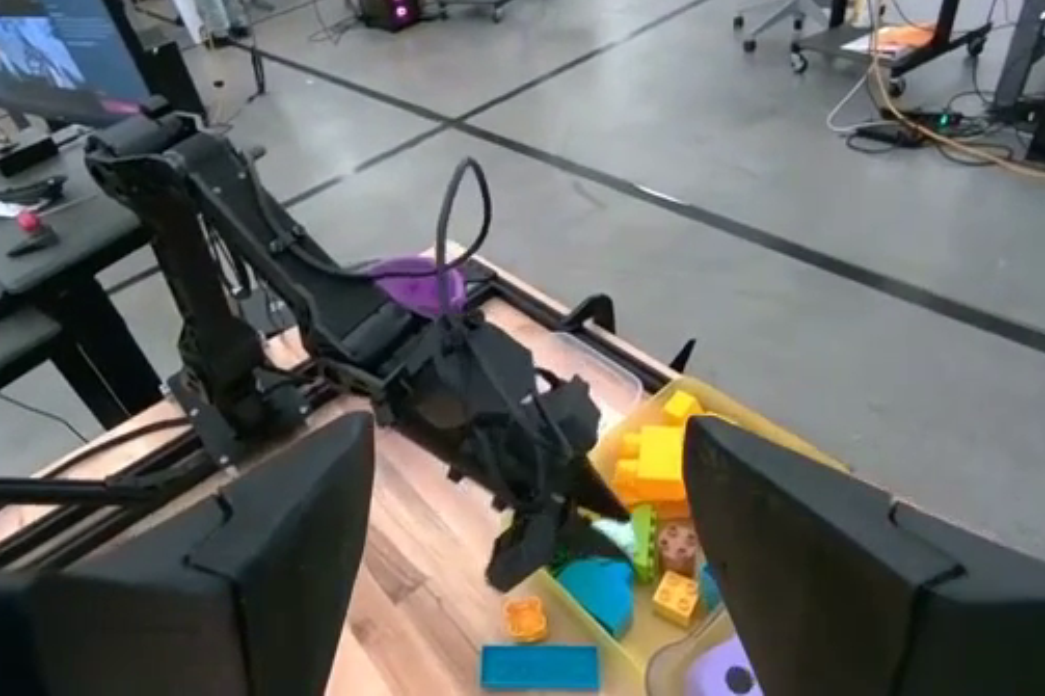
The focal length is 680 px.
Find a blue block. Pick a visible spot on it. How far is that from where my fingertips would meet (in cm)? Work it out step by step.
Where the fingertips would meet: pixel (532, 439), depth ~ 10.9 cm
Blue block: pixel (534, 665), depth ~ 54.7 cm
Ahead = object depth - fingertip depth = 54.7 - 10.9 = 43.8 cm
Right of the fingertips ~ 4.5 cm
Down from the fingertips ~ 26.0 cm
Total distance = sqrt(ahead**2 + right**2 + down**2) = sqrt(43.8**2 + 4.5**2 + 26.0**2) = 51.1 cm
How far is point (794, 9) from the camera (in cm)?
379.9
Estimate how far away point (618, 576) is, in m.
0.57
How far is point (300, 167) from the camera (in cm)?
360.4
